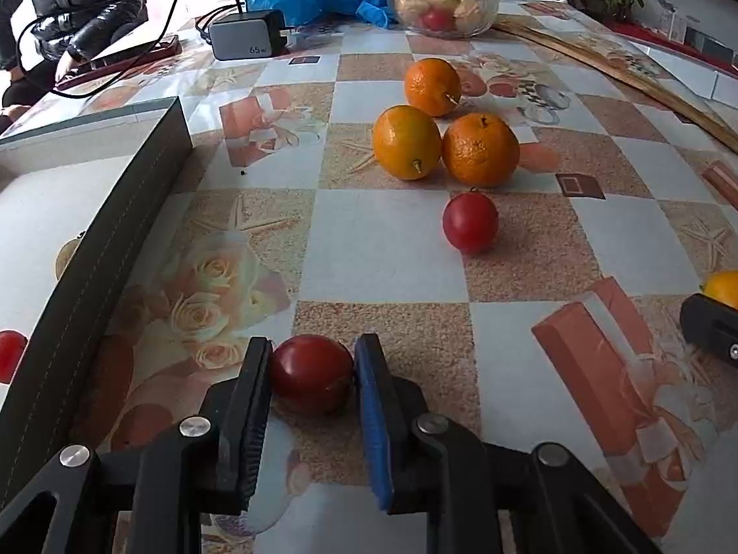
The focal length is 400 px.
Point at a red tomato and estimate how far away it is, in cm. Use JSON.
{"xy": [470, 219], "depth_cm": 14.3}
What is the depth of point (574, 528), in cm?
4.3
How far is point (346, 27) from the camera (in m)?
0.395
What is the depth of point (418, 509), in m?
0.063
